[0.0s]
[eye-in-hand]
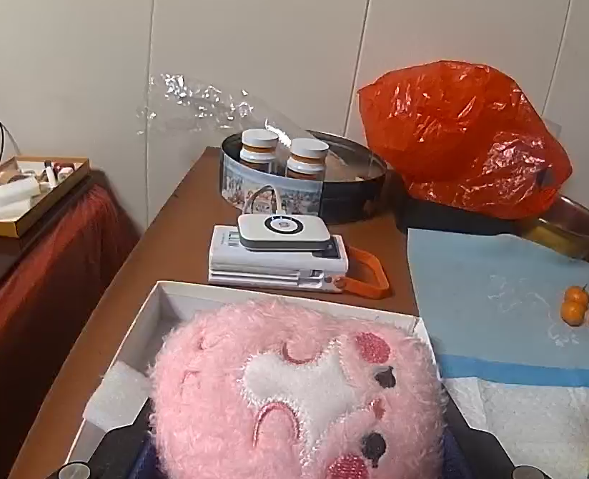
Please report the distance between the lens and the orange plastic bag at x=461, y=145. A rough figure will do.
Approx. 58 cm

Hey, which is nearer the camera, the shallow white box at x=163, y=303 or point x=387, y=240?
The shallow white box at x=163, y=303

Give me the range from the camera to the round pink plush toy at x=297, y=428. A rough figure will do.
Approx. 8 cm

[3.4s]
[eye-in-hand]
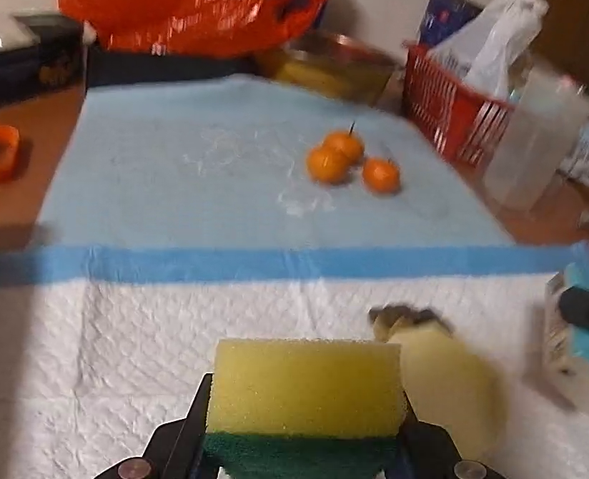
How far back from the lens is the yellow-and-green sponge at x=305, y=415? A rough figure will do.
Approx. 8 cm

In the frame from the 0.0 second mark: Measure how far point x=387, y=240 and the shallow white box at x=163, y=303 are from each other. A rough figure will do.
Approx. 33 cm

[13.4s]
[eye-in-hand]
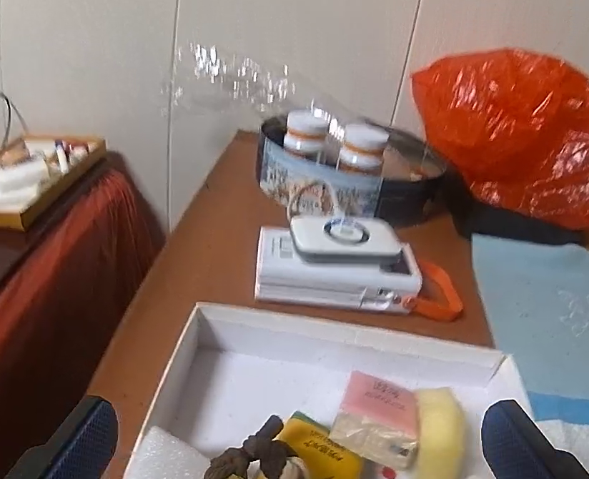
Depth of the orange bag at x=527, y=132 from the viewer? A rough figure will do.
Approx. 47 cm

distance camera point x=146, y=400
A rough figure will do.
Approx. 28 cm

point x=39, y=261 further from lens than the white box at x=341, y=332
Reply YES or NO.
YES

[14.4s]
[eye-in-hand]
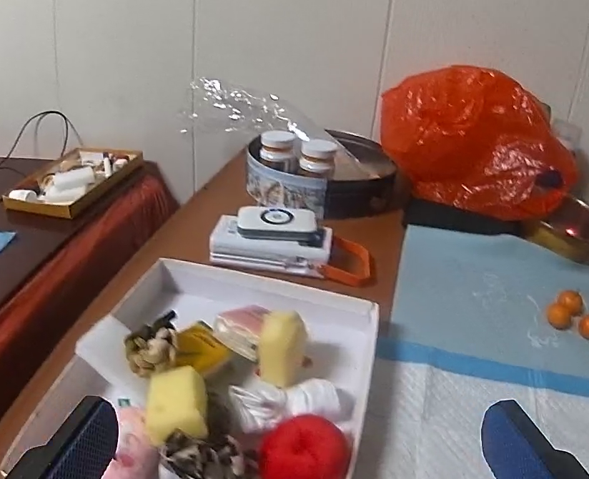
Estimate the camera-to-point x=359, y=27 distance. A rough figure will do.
Approx. 77 cm

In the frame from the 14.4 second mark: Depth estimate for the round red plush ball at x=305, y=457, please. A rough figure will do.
Approx. 28 cm

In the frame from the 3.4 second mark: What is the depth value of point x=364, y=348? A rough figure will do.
Approx. 9 cm

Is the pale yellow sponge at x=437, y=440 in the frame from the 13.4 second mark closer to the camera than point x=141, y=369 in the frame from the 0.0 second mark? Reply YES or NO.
YES

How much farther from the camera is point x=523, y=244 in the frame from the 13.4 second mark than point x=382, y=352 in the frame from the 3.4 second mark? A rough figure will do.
42 cm

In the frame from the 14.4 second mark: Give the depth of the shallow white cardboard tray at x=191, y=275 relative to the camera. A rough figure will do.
Approx. 49 cm

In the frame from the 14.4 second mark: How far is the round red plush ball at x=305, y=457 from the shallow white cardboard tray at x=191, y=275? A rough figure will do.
Approx. 27 cm

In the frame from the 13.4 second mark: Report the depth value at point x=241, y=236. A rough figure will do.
Approx. 47 cm

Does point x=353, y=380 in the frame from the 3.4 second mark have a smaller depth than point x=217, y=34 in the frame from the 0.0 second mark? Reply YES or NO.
YES

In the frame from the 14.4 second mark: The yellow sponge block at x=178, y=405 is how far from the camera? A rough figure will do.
Approx. 29 cm

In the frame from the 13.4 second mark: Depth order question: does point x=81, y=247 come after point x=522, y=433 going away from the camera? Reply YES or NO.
YES

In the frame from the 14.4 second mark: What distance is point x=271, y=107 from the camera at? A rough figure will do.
Approx. 78 cm

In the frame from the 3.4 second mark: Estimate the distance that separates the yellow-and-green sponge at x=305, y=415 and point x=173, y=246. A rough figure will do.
Approx. 21 cm

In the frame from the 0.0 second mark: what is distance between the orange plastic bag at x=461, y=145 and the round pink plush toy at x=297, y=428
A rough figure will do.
Approx. 58 cm

